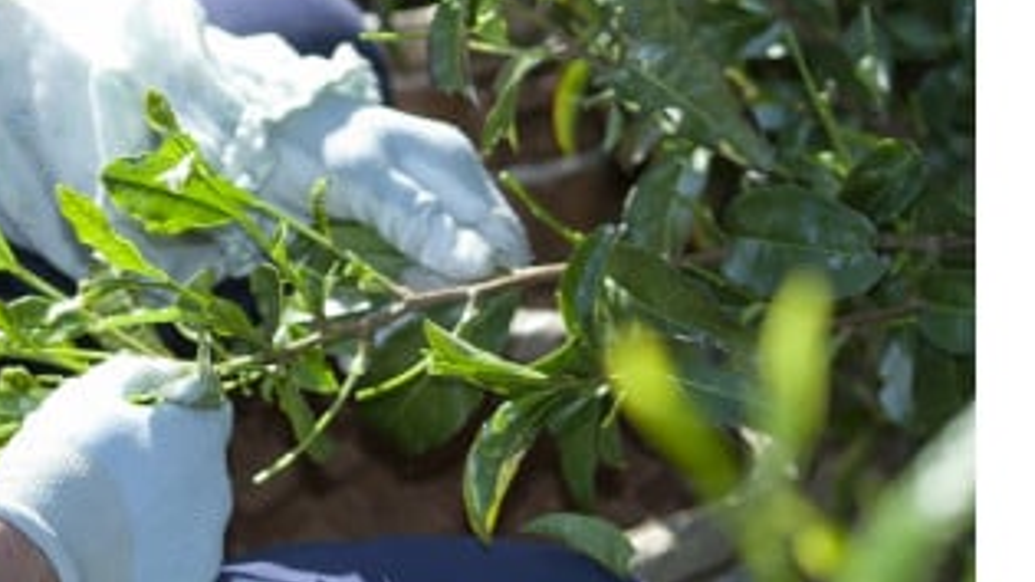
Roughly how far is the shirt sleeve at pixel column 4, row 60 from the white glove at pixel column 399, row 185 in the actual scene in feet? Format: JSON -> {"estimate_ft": 0.7}
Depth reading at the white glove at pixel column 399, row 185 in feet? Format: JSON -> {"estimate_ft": 6.6}
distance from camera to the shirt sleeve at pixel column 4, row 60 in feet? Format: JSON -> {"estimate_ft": 6.8}
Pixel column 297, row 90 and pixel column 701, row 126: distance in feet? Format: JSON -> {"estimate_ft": 0.7}
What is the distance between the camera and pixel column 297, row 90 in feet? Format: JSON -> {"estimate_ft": 6.8}
